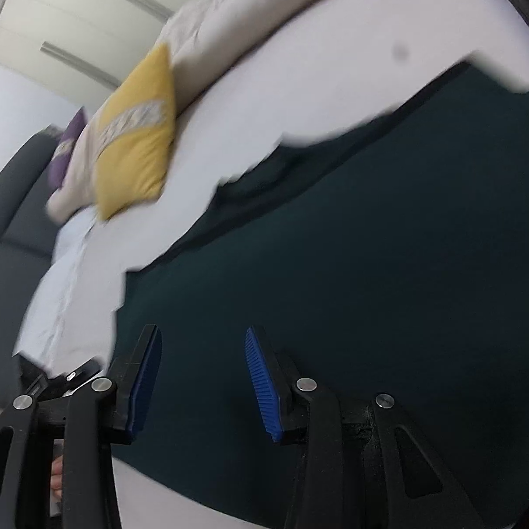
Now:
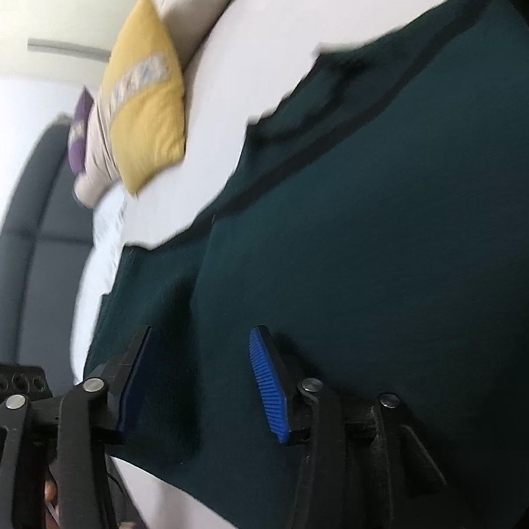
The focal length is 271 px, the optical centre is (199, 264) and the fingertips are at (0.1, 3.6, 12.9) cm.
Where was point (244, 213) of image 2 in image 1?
[202, 249]
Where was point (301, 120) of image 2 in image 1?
[255, 188]
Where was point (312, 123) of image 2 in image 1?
[262, 191]
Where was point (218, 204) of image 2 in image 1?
[184, 240]
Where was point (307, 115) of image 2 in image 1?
[259, 185]
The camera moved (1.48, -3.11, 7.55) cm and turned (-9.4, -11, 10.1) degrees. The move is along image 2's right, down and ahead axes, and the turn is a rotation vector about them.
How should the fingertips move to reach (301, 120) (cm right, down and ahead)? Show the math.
In image 1: (255, 188)
Lens distortion: too large to triangulate
Estimated depth: about 15.1 cm
Right of the camera: about 6.7 cm
Down from the camera: about -9.5 cm
Offset = (right, down, depth) - fingertips = (6.7, -9.5, 15.1) - (0.1, 3.6, 12.9) = (6.6, -13.1, 2.2) cm
Would closing now pinch that exact spot? no
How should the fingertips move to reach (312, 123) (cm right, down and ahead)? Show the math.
In image 1: (262, 191)
Lens distortion: too large to triangulate
Estimated depth: about 14.3 cm
Right of the camera: about 7.2 cm
Down from the camera: about -8.9 cm
Offset = (right, down, depth) - fingertips = (7.2, -8.9, 14.3) - (0.1, 3.6, 12.9) = (7.1, -12.5, 1.4) cm
Would closing now pinch that exact spot? no
